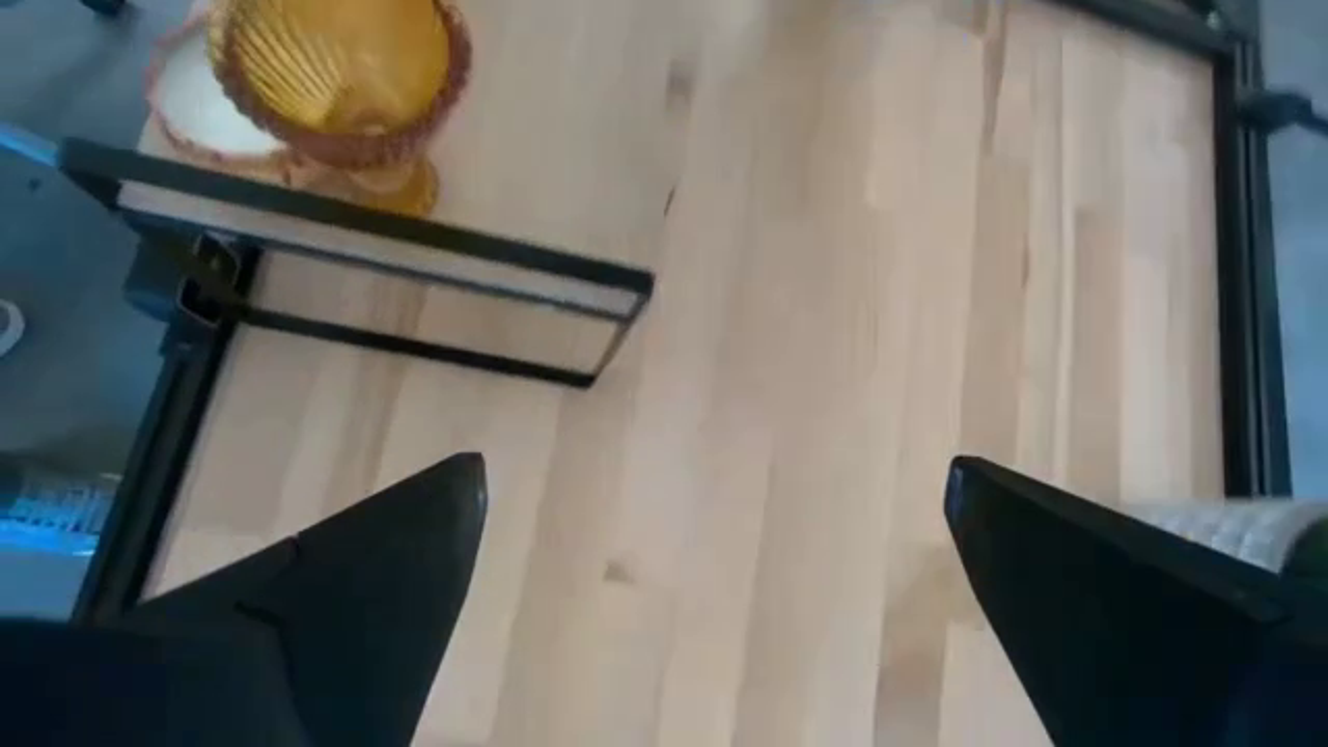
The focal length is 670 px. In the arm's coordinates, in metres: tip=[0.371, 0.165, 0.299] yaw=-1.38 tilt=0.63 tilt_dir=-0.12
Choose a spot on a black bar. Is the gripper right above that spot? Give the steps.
Black bar: at (270, 320)
Where the gripper would land: (567, 519)
Offset right in the picture ≈ -0.175 m
Offset up in the picture ≈ 0.111 m
Picture right, in the arm's axes = (cos(yaw), sin(yaw)) = (cos(-1.38), sin(-1.38)) = (0.190, -0.982)
Picture up, in the arm's axes = (-sin(yaw), cos(yaw)) = (0.982, 0.190)
Move = offset right × picture right + offset up × picture up = -0.175 × (0.190, -0.982) + 0.111 × (0.982, 0.190) = (0.076, 0.193) m
Goal = tip + move = (0.371, 0.165) + (0.076, 0.193) = (0.447, 0.358) m
Length of the move = √(0.076² + 0.193²) = 0.207 m
Lined up (within 0.02 m)? 0.207 ≥ 0.02, so no
